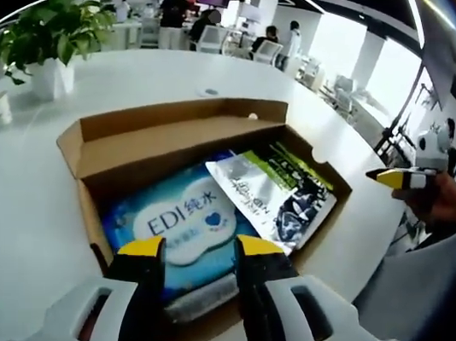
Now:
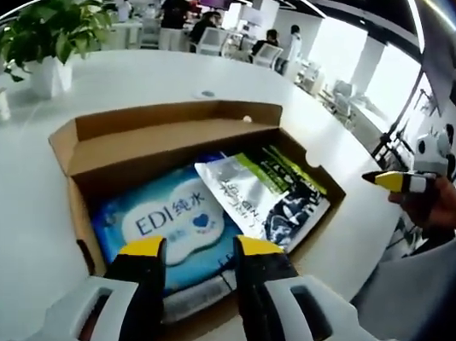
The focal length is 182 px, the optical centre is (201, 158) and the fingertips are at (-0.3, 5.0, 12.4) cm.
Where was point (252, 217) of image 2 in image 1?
[263, 214]
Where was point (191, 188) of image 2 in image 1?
[202, 187]
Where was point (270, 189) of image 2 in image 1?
[279, 186]
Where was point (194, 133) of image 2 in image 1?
[201, 131]
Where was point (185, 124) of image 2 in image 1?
[191, 122]
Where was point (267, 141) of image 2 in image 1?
[274, 138]
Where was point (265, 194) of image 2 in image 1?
[275, 191]
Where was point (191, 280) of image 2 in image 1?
[205, 278]
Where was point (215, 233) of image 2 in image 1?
[227, 231]
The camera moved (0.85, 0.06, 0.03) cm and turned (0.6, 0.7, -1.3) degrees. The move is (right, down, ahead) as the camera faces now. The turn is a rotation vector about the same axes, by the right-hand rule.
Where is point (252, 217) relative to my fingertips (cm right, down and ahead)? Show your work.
In image 1: (263, 214)
Lens distortion: small
Without the rotation = (263, 214) rotated by (-0.6, -0.7, 1.3) degrees = (259, 217)
Disparity in x = 259 - 252 = 7 px, too small to triangulate
Estimated depth ≈ 15.7 cm
Right of the camera ≈ 4.7 cm
Down from the camera ≈ 5.5 cm
Offset = (right, down, depth) - fingertips = (4.7, 5.5, 15.7) - (-0.3, 5.0, 12.4) = (5.0, 0.5, 3.3) cm
Would closing now pinch that exact spot? no
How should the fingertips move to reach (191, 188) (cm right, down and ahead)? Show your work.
In image 1: (202, 187)
Lens distortion: small
Without the rotation = (202, 187) rotated by (-0.6, -0.7, 1.3) degrees = (199, 189)
Disparity in x = 199 - 191 = 8 px, too small to triangulate
Estimated depth ≈ 19.0 cm
Right of the camera = (x - centre x) · depth / focal length = (191 - 201) · 19.0 / 182 = -1.0 cm
Down from the camera = (y - centre y) · depth / focal length = (188 - 158) · 19.0 / 182 = 3.1 cm
Offset = (right, down, depth) - fingertips = (-1.0, 3.1, 19.0) - (-0.3, 5.0, 12.4) = (-0.7, -1.9, 6.6) cm
Would closing now pinch that exact spot? no
